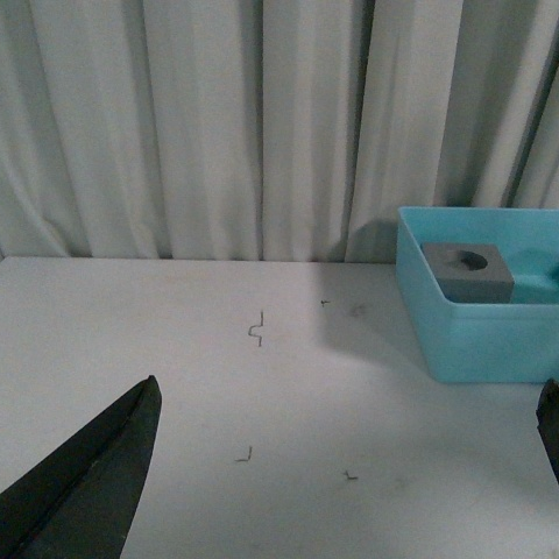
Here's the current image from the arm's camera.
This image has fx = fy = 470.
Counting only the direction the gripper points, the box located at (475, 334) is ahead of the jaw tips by 28 cm.
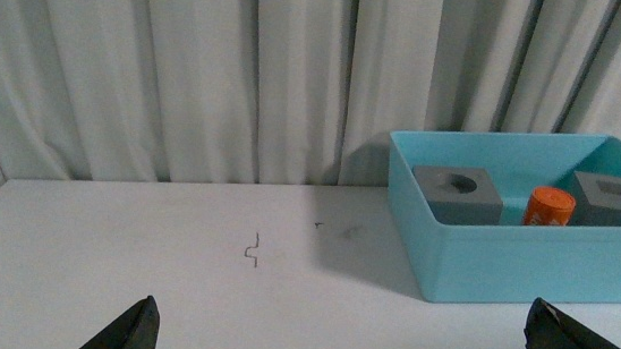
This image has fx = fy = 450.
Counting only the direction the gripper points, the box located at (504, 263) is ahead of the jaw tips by 28 cm.
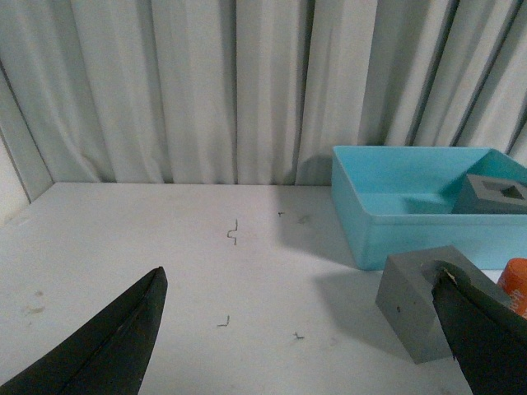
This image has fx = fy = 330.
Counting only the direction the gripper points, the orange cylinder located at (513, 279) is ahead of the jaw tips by 19 cm.
